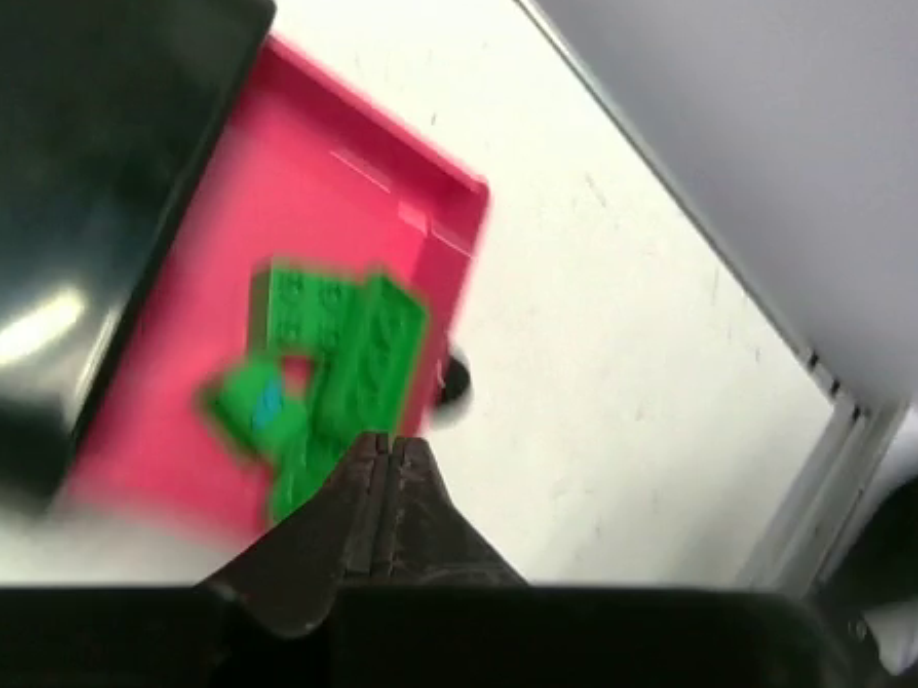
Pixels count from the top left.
fingertip plane to the green lego at pixel (298, 302) (meters) = 0.120
lateral gap to the green lego at pixel (298, 302) (meters; positive means right) = -0.040
